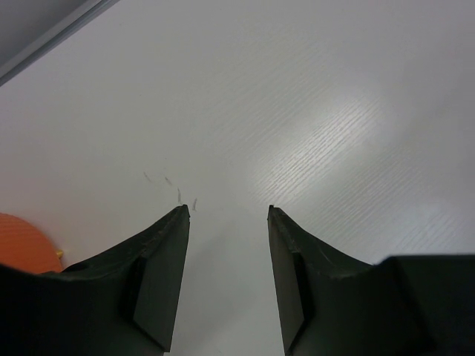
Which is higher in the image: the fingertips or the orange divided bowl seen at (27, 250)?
The fingertips
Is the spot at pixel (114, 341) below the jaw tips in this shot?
Yes
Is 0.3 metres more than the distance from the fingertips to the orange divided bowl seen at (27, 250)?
Yes
